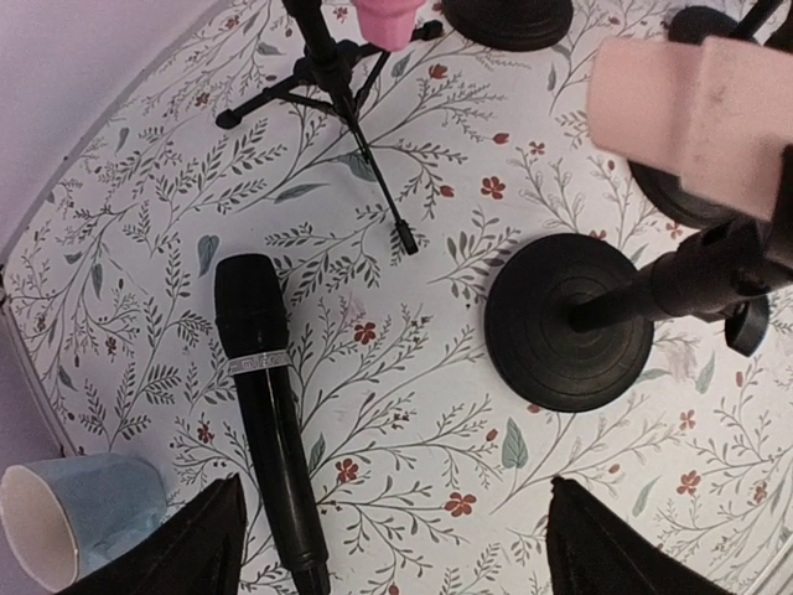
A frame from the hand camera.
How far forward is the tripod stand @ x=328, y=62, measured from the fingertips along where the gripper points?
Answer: 18.7 cm.
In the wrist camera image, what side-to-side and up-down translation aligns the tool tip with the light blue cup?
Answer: I'd say 17.7 cm to the left and 9.4 cm down.
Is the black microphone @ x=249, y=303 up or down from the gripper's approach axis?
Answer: To aim directly at the black microphone @ x=249, y=303, the end effector must shift, in its own frame, down.
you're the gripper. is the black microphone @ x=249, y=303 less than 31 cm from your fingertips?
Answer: Yes
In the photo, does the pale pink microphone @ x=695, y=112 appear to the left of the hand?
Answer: No
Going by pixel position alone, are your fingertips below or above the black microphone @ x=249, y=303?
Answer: In the photo, the fingertips are below the black microphone @ x=249, y=303.
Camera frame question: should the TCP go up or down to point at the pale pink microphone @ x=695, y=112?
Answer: Up, in the camera frame.
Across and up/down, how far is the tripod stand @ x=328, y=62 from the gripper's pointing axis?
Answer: The in-plane displacement from the gripper axis to the tripod stand @ x=328, y=62 amounts to 3.7 cm to the left and 11.3 cm up.
